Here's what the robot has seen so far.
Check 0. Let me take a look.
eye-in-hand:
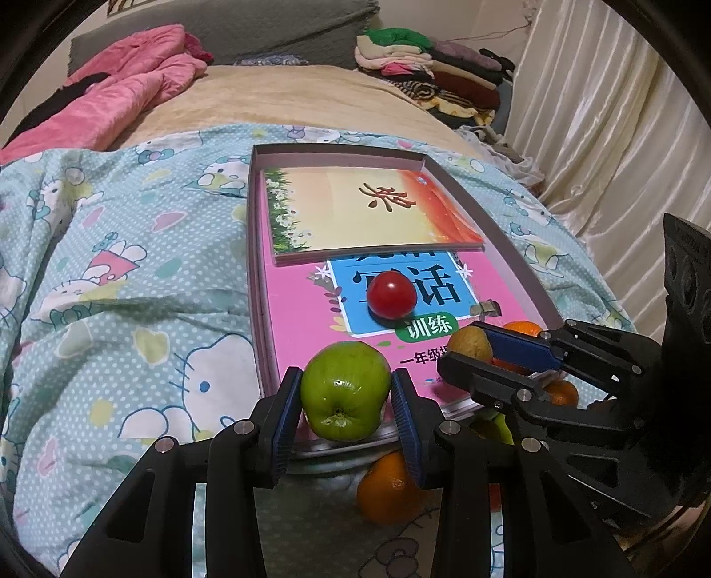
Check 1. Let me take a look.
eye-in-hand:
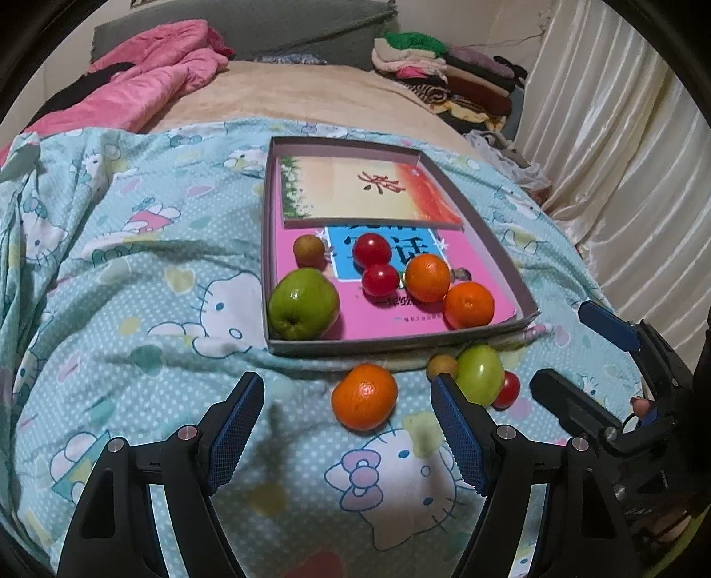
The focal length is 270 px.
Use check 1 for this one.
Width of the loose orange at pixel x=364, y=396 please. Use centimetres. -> Around 4.2 cm, I'd say.
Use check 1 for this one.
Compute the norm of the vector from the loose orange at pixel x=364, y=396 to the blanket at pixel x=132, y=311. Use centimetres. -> I'd say 18.0 cm.
